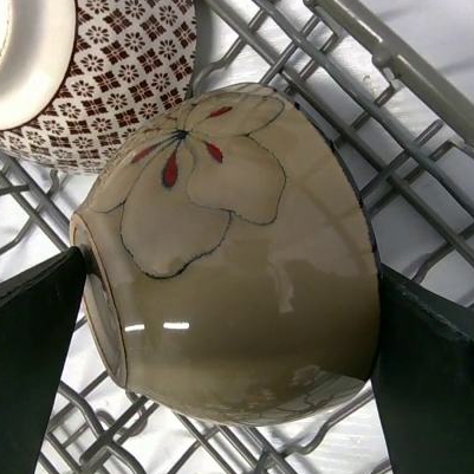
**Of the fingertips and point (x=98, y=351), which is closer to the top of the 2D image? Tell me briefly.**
The fingertips are closer to the top edge than point (x=98, y=351).

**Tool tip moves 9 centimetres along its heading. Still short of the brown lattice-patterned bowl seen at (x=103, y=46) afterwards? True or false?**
false

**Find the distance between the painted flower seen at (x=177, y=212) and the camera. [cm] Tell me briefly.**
The z-distance from the camera to the painted flower seen at (x=177, y=212) is 11.0 centimetres.

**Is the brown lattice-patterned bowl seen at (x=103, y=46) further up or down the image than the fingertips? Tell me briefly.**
The brown lattice-patterned bowl seen at (x=103, y=46) is further up in the image.

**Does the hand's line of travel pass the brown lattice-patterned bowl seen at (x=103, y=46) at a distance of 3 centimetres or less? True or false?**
false

